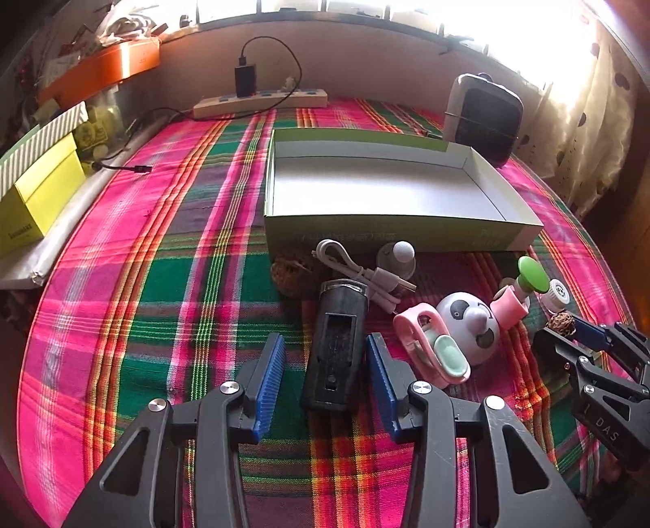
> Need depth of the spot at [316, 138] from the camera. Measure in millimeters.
230
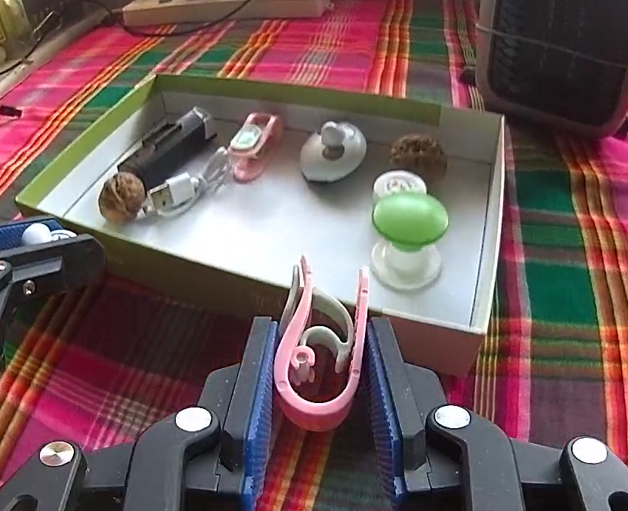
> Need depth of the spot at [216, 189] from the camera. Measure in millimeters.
258
